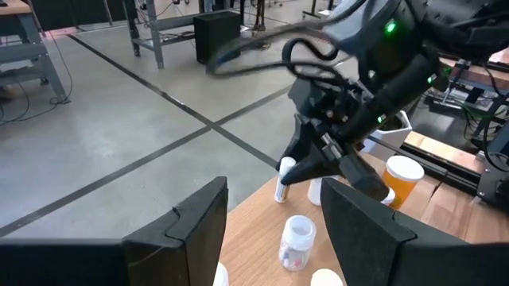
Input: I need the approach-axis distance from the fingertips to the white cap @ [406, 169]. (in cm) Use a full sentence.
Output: The forward offset of the white cap @ [406, 169] from the gripper's fingertips along the gripper's axis is 20.9 centimeters.
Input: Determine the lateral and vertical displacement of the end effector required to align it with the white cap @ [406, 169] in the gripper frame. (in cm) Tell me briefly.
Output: You'd move 18.6 centimeters to the right and 9.0 centimeters down.
